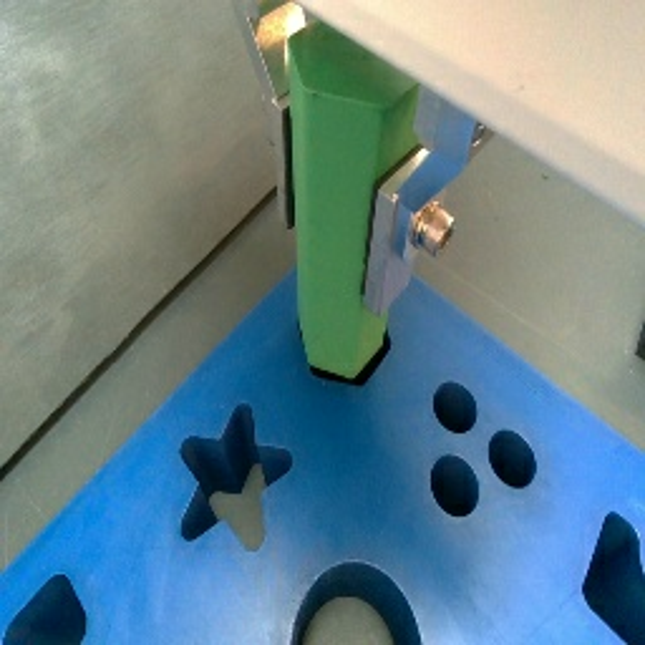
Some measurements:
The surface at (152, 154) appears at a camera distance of 0.257 meters.
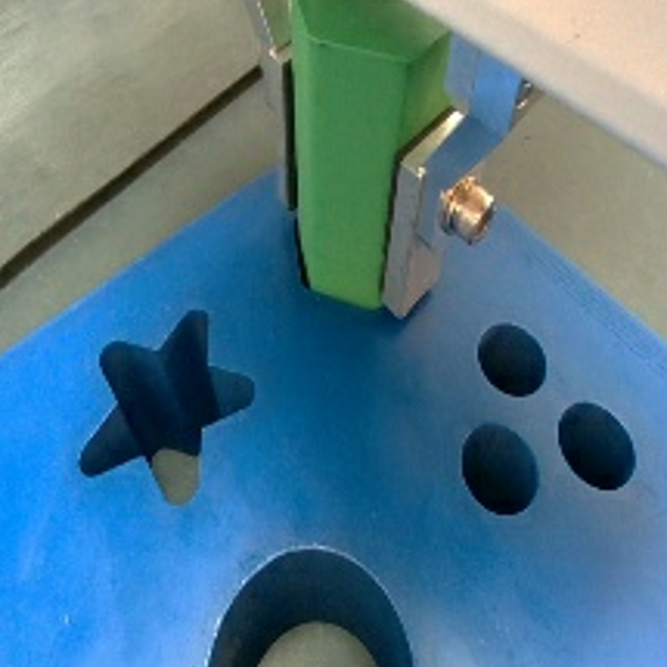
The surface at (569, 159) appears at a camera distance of 0.255 meters.
